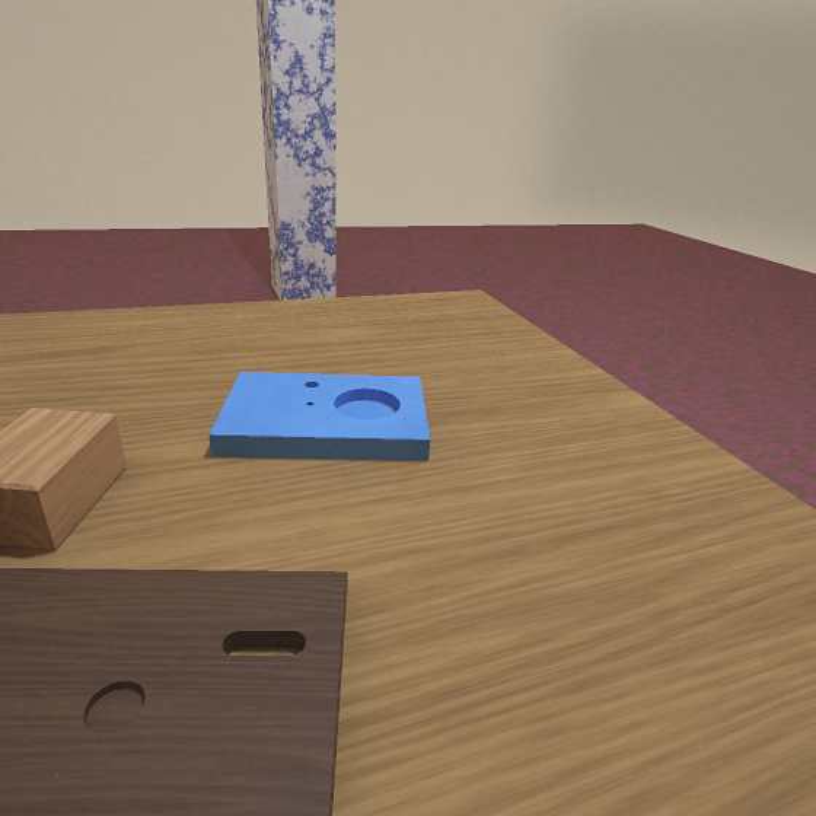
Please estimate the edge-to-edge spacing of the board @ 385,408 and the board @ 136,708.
88 mm
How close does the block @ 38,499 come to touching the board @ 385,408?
39 mm
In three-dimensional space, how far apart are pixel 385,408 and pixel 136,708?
201 mm
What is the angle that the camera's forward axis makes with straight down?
62°
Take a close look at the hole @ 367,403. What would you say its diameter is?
37 mm
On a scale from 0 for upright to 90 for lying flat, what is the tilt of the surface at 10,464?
90°
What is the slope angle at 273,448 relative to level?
90°
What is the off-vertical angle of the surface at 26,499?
0°
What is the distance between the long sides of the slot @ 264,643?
10 mm
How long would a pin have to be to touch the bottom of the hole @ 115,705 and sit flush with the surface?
3 mm
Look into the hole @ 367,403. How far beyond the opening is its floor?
8 mm
